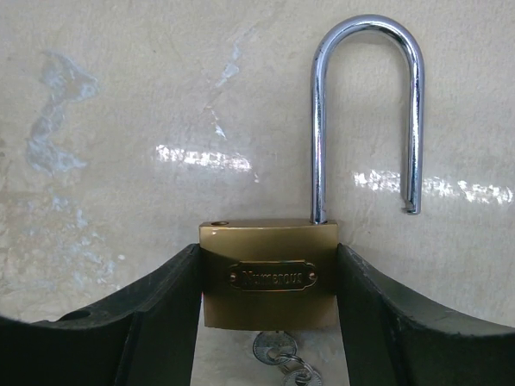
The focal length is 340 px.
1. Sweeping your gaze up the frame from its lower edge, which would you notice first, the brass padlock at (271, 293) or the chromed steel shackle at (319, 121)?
the brass padlock
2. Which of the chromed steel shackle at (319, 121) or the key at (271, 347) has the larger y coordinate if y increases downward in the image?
the key
